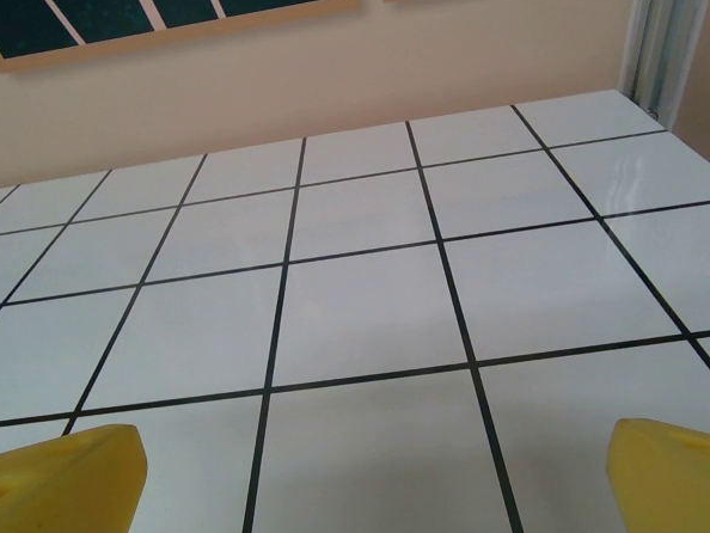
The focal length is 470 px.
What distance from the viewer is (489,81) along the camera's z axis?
0.452m

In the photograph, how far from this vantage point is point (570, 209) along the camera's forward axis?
0.302 metres

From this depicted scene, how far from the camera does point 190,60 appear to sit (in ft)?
1.417

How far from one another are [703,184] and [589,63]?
202 mm

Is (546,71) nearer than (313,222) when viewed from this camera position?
No

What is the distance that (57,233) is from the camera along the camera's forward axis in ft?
1.291

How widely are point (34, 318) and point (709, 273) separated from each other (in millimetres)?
400

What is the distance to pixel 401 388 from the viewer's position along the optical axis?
0.218 metres

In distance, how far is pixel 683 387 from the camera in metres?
0.193

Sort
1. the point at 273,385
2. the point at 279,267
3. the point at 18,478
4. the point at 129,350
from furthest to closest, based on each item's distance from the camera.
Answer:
the point at 279,267 > the point at 129,350 > the point at 273,385 > the point at 18,478

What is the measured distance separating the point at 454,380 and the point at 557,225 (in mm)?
136

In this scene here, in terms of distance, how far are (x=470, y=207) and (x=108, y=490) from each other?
0.282 m

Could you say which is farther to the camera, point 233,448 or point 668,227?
point 668,227

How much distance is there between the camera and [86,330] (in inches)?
11.37

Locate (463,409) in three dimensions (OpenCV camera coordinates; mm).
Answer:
(47, 62, 204)

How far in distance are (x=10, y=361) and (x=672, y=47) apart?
55.6cm

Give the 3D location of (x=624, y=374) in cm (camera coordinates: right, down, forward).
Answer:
(11.9, 4.8, 20.3)

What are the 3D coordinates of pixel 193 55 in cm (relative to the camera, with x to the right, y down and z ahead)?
(-14.6, -19.0, 42.9)

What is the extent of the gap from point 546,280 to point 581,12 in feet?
0.988

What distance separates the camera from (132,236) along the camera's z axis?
36.9 centimetres

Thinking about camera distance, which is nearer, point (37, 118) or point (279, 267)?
point (279, 267)

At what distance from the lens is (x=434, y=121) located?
442mm

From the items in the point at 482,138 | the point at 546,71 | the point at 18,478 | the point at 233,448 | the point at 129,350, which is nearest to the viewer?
the point at 18,478
